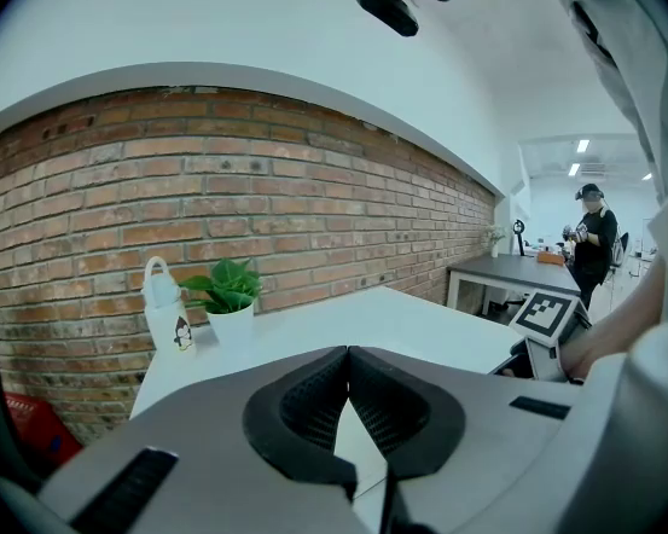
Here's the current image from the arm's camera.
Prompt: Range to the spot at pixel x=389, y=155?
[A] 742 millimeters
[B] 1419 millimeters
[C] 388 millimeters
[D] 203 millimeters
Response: A

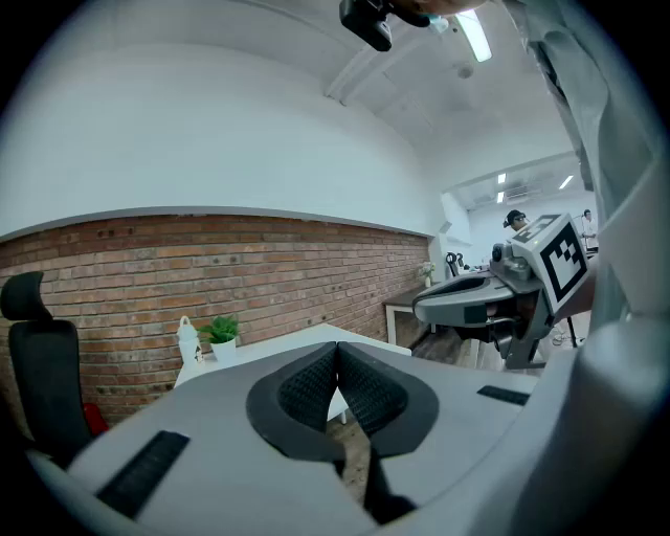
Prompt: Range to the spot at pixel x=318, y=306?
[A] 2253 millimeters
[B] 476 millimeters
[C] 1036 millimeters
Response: C

